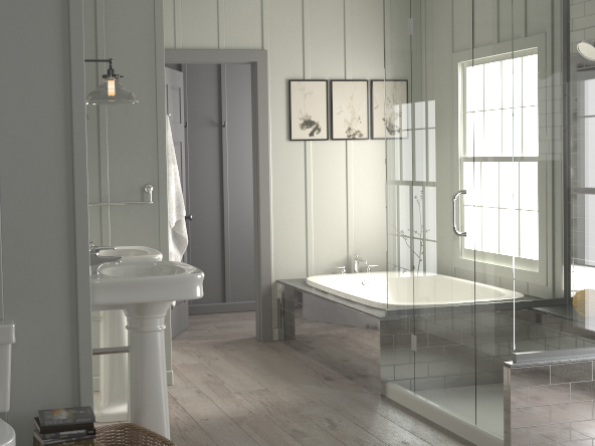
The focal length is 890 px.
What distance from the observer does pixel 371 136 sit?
7.01m

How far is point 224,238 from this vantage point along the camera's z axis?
26.2ft

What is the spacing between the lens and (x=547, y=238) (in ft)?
13.7

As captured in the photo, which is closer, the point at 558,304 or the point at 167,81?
the point at 558,304

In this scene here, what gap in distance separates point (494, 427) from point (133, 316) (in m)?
1.76

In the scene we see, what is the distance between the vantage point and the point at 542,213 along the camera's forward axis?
13.6ft

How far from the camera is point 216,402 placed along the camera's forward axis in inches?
201

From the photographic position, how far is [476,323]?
174 inches

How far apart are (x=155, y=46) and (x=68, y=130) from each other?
6.56 feet

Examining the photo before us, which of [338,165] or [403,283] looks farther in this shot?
[338,165]

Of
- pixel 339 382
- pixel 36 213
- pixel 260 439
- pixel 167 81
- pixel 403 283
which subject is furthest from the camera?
pixel 167 81

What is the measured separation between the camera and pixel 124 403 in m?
4.75

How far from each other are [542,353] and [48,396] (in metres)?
2.19

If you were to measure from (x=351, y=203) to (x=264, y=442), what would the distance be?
114 inches

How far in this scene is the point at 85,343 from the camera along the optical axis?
3500 millimetres

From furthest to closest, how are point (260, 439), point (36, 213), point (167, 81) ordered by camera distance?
point (167, 81) → point (260, 439) → point (36, 213)

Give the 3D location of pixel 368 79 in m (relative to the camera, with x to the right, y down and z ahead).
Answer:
(0.54, -1.11, 6.95)

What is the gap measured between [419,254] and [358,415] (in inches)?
36.4

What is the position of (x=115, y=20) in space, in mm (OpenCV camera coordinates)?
(-1087, -1214, 5204)

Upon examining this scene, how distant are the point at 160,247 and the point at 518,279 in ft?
7.25

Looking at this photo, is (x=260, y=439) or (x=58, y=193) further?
(x=260, y=439)

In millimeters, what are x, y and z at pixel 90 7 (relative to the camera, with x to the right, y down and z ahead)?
(-1221, -1283, 5145)

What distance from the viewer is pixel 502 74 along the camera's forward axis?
13.5ft
